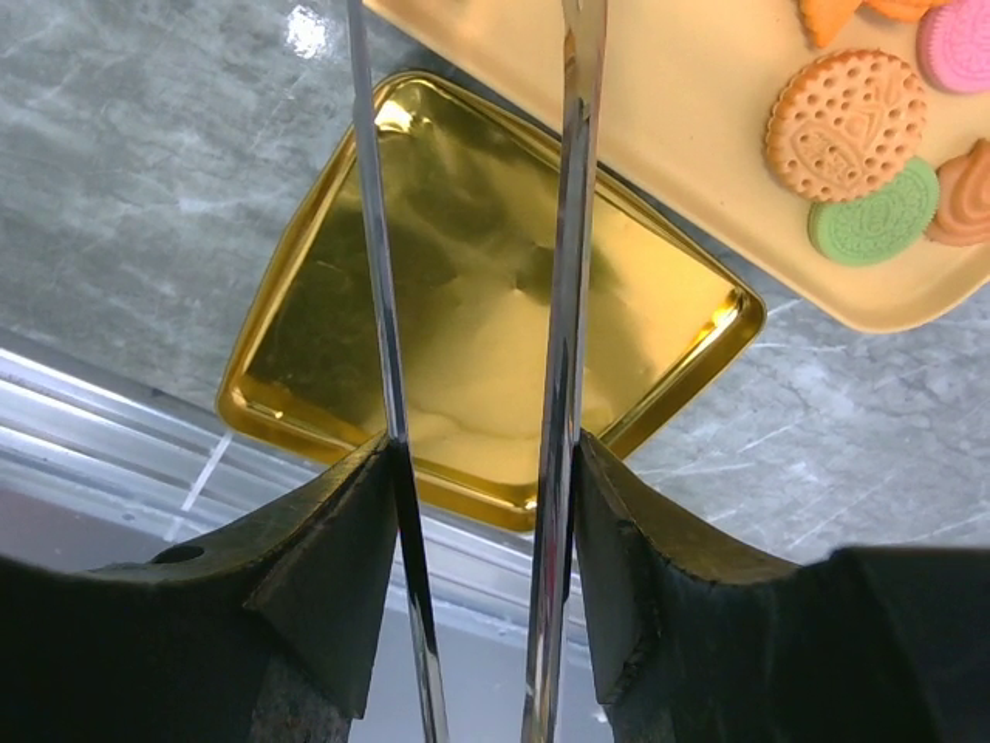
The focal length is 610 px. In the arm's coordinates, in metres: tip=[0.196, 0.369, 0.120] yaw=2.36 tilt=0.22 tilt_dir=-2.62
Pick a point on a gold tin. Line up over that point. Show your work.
Gold tin: pixel (469, 171)
Going straight down, the gripper lands at: (479, 250)
Offset right in the picture ≈ -0.003 m
Offset up in the picture ≈ 0.031 m
Picture right, in the arm's axes = (cos(yaw), sin(yaw)) = (cos(2.36), sin(2.36)) = (-0.710, 0.704)
Picture up, in the arm's axes = (-sin(yaw), cos(yaw)) = (-0.704, -0.710)
Move = offset right × picture right + offset up × picture up = -0.003 × (-0.710, 0.704) + 0.031 × (-0.704, -0.710) = (-0.020, -0.024) m
Goal = tip + move = (0.196, 0.369) + (-0.020, -0.024) = (0.176, 0.345) m
Length of the move = √((-0.020)² + (-0.024)²) = 0.031 m
Lined up before moving (within 0.02 m)? 0.031 ≥ 0.02, so no
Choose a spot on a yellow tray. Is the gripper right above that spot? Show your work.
Yellow tray: pixel (696, 70)
Going straight down, the gripper lands at: (479, 250)
Offset right in the picture ≈ 0.072 m
Offset up in the picture ≈ 0.062 m
Picture right, in the arm's axes = (cos(yaw), sin(yaw)) = (cos(2.36), sin(2.36)) = (-0.710, 0.704)
Picture up, in the arm's axes = (-sin(yaw), cos(yaw)) = (-0.704, -0.710)
Move = offset right × picture right + offset up × picture up = 0.072 × (-0.710, 0.704) + 0.062 × (-0.704, -0.710) = (-0.095, 0.007) m
Goal = tip + move = (0.196, 0.369) + (-0.095, 0.007) = (0.101, 0.376) m
Length of the move = √((-0.095)² + 0.007²) = 0.095 m
Lined up (within 0.02 m)? 0.095 ≥ 0.02, so no
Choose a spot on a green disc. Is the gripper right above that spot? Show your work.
Green disc: pixel (863, 231)
Going straight down, the gripper lands at: (479, 250)
Offset right in the picture ≈ 0.144 m
Offset up in the picture ≈ 0.007 m
Picture right, in the arm's axes = (cos(yaw), sin(yaw)) = (cos(2.36), sin(2.36)) = (-0.710, 0.704)
Picture up, in the arm's axes = (-sin(yaw), cos(yaw)) = (-0.704, -0.710)
Move = offset right × picture right + offset up × picture up = 0.144 × (-0.710, 0.704) + 0.007 × (-0.704, -0.710) = (-0.107, 0.096) m
Goal = tip + move = (0.196, 0.369) + (-0.107, 0.096) = (0.089, 0.465) m
Length of the move = √((-0.107)² + 0.096²) = 0.144 m
Lined up (within 0.02 m)? 0.144 ≥ 0.02, so no
